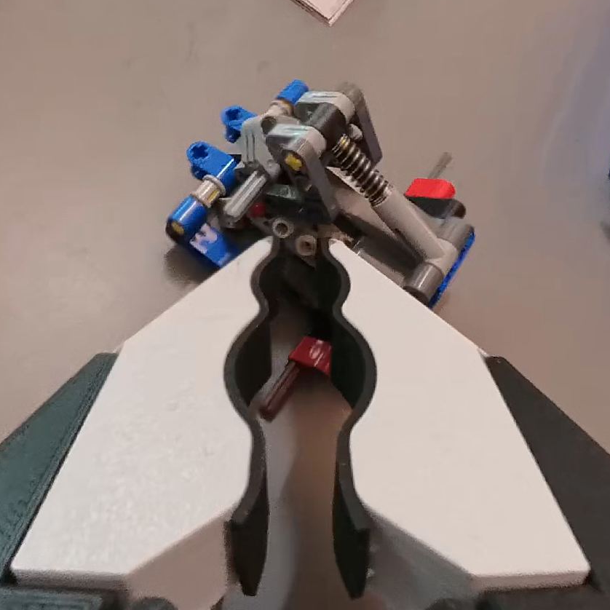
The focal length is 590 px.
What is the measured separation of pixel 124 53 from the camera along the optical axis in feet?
0.622

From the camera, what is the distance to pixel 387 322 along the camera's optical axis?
10.2 cm

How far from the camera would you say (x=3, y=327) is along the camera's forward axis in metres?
0.146

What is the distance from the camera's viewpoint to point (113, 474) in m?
0.075

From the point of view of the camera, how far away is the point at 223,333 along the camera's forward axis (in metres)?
0.099

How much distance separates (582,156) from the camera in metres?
0.241

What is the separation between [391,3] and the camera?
0.792ft

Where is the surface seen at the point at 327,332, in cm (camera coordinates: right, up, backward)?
(0.6, -0.8, -16.9)

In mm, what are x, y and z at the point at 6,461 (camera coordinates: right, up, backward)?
(-39, -20, -76)

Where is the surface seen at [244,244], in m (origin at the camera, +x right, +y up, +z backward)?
(-0.017, 0.016, -0.155)

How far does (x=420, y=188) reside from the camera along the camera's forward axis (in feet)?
0.569

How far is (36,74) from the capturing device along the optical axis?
17.7 centimetres
